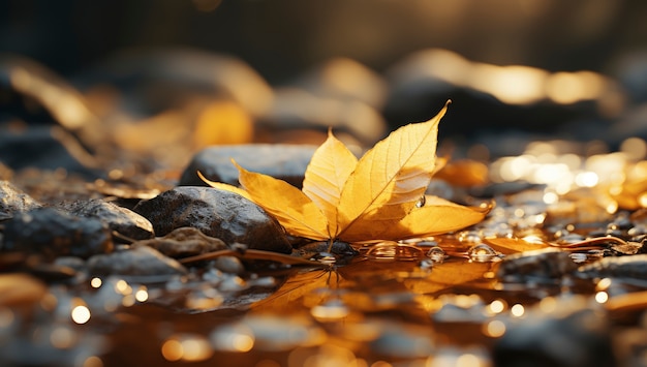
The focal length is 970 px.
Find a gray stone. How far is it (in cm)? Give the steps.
Pixel: (216, 217)
Edges: (140, 203), (284, 234)
Apparent size = sqrt((284 - 140)^2 + (234 - 203)^2) = 147 px
Actual size: about 4.9 cm
Depth = focal length * actual size / apparent size = 970 * 4.9 / 147 = 32.3 cm
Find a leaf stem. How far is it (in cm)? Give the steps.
Pixel: (253, 256)
Edges: (179, 260), (329, 265)
Apparent size = sqrt((329 - 179)^2 + (265 - 260)^2) = 150 px
Actual size: about 4.6 cm
Depth = focal length * actual size / apparent size = 970 * 4.6 / 150 = 29.7 cm
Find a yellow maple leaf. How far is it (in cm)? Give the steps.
Pixel: (364, 190)
Edges: (207, 182), (488, 207)
Apparent size = sqrt((488 - 207)^2 + (207 - 182)^2) = 282 px
Actual size: about 9.0 cm
Depth = focal length * actual size / apparent size = 970 * 9.0 / 282 = 31.0 cm
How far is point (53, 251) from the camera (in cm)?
27.6
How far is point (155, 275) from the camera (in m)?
0.277
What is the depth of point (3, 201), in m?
0.323
